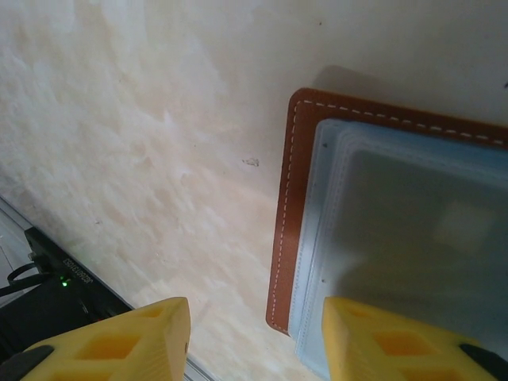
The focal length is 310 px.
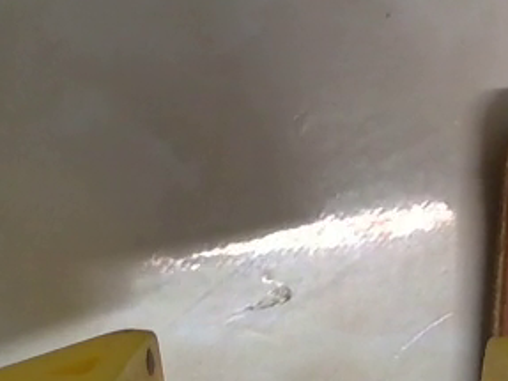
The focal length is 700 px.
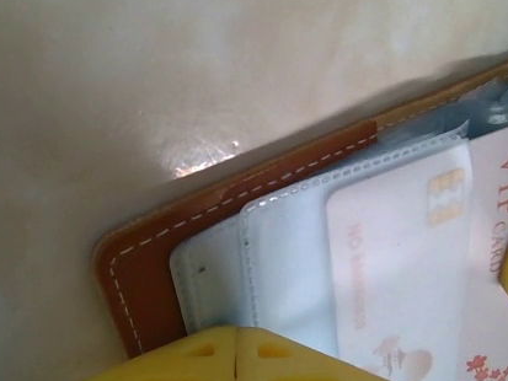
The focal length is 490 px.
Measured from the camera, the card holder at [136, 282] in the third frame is 7.7 centimetres away.
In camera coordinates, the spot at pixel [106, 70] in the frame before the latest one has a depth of 9.6 centimetres.
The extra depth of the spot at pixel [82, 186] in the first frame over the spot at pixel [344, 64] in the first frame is 13.4 centimetres.
